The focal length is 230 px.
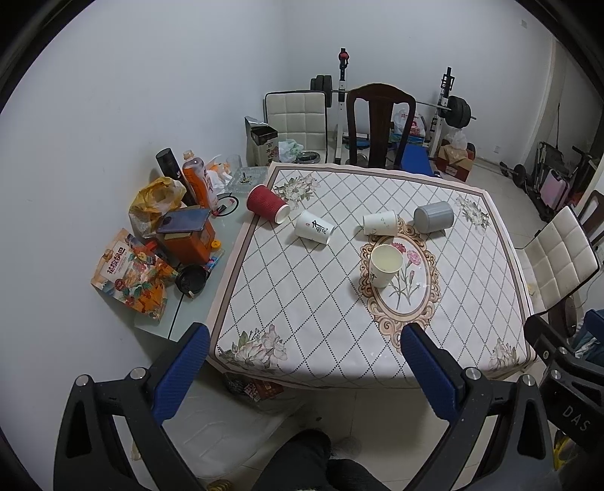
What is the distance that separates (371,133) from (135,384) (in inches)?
57.13

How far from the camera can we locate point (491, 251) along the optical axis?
21.72 inches

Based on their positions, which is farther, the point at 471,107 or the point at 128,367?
the point at 471,107

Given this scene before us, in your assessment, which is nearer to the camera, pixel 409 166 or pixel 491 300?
pixel 491 300

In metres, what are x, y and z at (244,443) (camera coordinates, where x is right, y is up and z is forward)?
(-0.156, -0.491, 0.448)

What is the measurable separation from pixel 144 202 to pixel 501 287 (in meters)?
1.01

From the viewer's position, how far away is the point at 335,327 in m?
0.47

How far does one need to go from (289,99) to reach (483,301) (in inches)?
57.36

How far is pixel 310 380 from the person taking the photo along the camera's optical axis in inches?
17.39

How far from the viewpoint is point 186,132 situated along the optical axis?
0.65 meters

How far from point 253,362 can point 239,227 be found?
0.39 m

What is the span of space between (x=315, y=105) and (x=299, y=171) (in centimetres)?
76.8

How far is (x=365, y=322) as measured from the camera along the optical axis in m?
0.48

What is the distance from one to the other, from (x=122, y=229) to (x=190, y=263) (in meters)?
0.22

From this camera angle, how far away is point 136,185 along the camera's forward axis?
495 millimetres

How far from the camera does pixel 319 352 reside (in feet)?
1.46

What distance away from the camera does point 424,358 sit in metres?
0.08

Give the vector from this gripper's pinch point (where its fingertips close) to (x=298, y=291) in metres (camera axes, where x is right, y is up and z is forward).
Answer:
(-0.011, -0.047, 0.399)

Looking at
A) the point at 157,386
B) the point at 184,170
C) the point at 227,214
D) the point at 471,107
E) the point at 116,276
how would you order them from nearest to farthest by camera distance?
the point at 157,386
the point at 116,276
the point at 184,170
the point at 227,214
the point at 471,107

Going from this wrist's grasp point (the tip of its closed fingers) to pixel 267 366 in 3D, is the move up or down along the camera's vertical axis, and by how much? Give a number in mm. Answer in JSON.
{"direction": "down", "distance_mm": 193}

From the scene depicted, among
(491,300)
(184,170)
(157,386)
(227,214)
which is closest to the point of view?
(157,386)

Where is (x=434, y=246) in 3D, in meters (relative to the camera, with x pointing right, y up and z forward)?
(0.368, 0.027, 0.576)

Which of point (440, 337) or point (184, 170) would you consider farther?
point (184, 170)

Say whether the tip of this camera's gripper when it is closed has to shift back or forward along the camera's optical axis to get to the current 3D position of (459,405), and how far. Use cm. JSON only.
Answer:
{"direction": "back", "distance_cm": 7.5}

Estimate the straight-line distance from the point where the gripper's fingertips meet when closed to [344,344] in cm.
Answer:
36.4

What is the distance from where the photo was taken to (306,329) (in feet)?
1.56

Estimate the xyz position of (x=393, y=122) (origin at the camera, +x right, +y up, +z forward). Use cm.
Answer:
(88.0, 131.3, 187.7)
